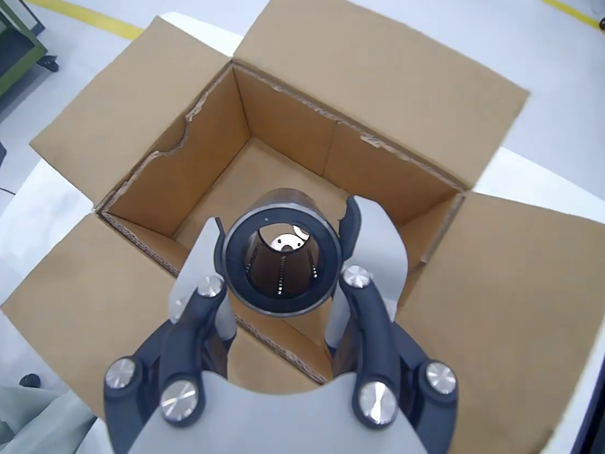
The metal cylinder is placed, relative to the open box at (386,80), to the left in this shot.
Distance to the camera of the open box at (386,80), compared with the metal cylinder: farther.
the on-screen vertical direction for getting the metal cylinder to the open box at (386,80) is up
